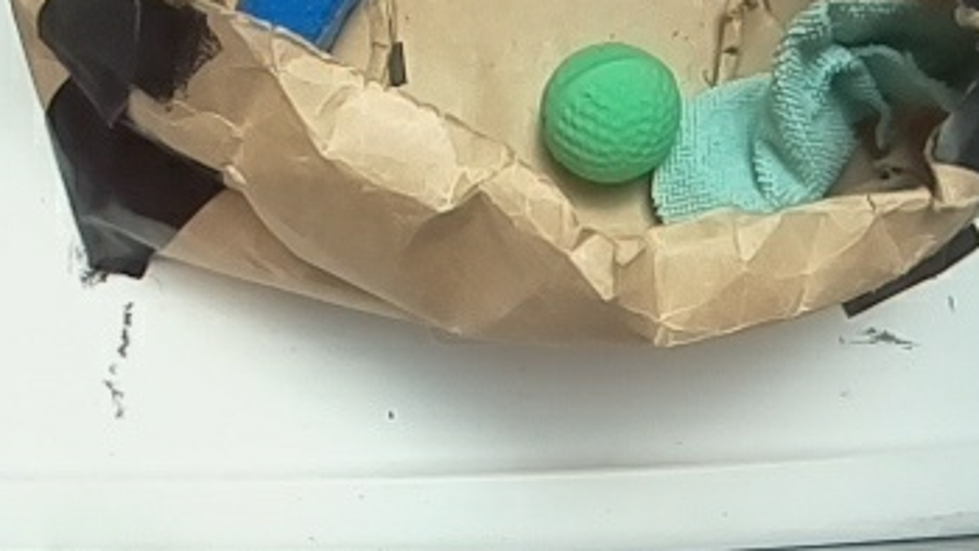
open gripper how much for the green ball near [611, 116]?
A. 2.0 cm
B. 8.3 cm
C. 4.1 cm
C.

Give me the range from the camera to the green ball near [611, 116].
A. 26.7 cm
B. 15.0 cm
A.

